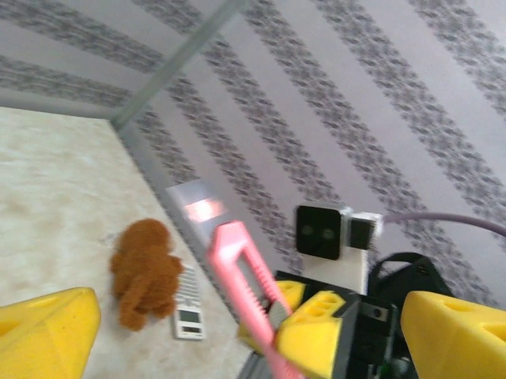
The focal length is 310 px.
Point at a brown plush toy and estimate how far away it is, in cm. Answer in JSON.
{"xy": [146, 272], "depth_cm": 52.9}
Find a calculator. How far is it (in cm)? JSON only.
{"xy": [188, 325], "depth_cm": 62.1}
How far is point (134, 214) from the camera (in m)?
0.706
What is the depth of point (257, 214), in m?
0.782
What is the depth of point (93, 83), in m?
0.705
